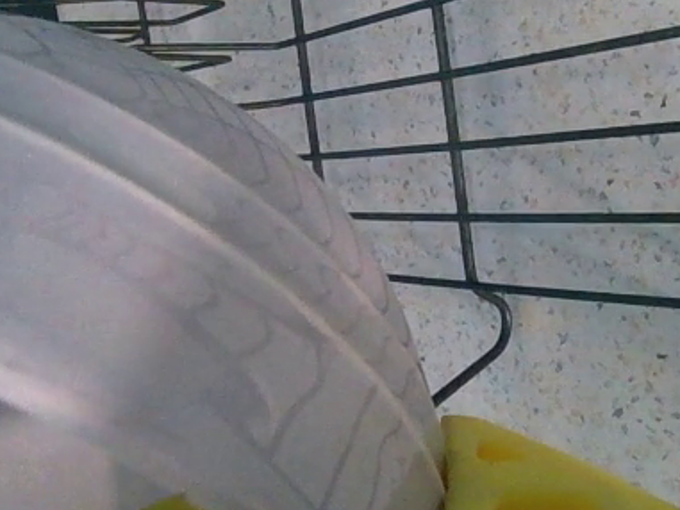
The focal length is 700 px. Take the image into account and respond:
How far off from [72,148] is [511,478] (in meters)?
0.053

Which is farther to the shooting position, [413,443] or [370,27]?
[370,27]

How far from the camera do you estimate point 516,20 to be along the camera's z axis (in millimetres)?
235

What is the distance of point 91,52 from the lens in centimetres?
7.2

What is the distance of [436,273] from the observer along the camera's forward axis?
0.294 m

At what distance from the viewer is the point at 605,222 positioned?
0.737 ft

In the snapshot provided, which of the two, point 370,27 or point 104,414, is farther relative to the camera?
point 370,27

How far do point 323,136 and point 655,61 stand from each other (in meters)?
0.168

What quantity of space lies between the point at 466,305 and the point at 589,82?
0.106 meters

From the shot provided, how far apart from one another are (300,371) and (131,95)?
1.23 inches

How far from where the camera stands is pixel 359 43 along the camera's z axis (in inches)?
11.81

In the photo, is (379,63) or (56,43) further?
(379,63)

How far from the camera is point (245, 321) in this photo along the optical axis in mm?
58

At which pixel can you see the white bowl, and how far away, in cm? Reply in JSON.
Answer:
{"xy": [65, 309], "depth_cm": 5.1}

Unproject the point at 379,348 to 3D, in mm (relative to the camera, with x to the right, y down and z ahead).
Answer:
(4, 9, 71)

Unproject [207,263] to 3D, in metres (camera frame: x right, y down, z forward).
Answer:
(-0.011, 0.001, 0.058)

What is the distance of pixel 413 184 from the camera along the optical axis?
29.4 cm

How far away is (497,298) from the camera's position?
269 millimetres
